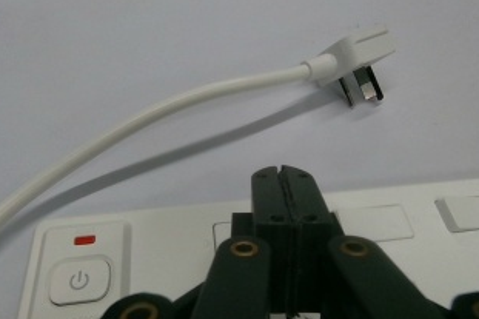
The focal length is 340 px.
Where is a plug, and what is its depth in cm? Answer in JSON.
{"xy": [364, 48], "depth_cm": 16.8}
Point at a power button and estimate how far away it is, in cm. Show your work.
Location: (80, 279)
Opposite edges: (50, 284), (109, 278)
Span in the image = sqrt((109 - 50)**2 + (284 - 278)**2) = 59 px
Actual span ~ 1.8 cm
Depth = focal length * actual span / span in the image = 340 * 1.8 / 59 = 10.4 cm
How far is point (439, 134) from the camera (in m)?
0.185
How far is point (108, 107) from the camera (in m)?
0.180
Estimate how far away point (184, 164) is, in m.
0.164
